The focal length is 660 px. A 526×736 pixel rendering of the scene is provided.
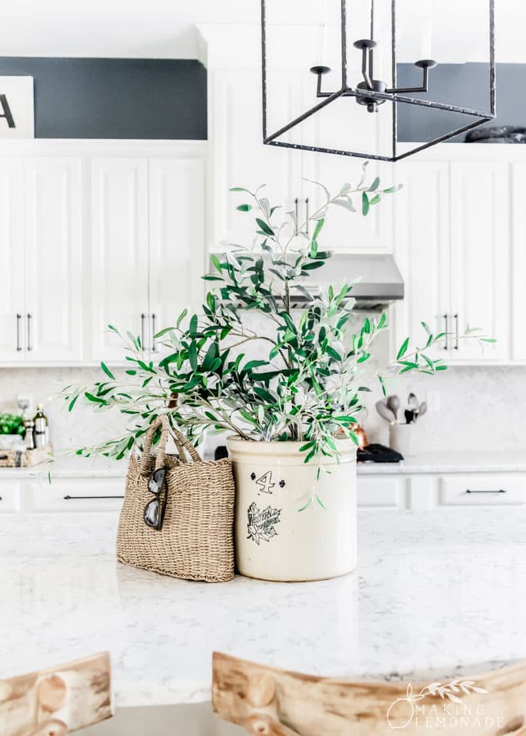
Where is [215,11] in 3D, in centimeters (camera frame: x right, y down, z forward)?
(-22, -168, 312)

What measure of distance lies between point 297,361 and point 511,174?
9.36 feet

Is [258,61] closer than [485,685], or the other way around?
[485,685]

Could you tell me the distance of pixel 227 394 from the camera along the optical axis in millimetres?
1047

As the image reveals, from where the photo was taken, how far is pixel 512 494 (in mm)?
3062

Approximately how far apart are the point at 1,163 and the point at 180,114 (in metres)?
1.00

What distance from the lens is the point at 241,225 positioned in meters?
3.21

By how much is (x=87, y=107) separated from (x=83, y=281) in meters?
1.07

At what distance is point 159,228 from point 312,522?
2.55m

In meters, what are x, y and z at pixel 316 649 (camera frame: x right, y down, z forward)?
(0.06, 0.34, 0.79)

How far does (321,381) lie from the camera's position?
1.01 meters

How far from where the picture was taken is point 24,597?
981 millimetres

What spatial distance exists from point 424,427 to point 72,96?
268cm

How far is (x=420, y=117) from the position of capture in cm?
370

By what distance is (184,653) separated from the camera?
78 cm

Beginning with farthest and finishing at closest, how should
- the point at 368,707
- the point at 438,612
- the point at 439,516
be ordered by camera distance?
the point at 439,516, the point at 438,612, the point at 368,707

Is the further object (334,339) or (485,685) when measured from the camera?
(334,339)

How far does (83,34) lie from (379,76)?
104 inches

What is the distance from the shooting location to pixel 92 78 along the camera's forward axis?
3.66 metres

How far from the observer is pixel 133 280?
10.8 ft

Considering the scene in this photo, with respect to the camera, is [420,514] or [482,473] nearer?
[420,514]

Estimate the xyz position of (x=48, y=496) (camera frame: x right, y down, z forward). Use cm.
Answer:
(-96, 58, 296)

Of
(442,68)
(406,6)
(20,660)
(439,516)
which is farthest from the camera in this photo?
(442,68)
